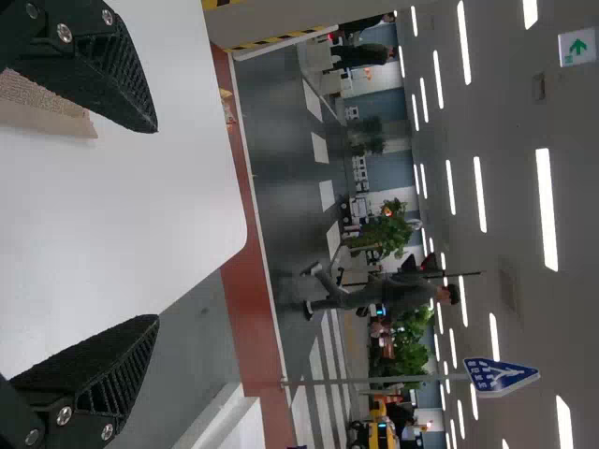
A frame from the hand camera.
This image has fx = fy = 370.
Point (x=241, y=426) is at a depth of 1.886m.
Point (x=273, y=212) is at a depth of 3.726m.
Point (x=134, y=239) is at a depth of 0.346m.
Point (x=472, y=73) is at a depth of 5.724m.
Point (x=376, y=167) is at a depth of 11.260m.
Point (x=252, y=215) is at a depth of 3.110m.
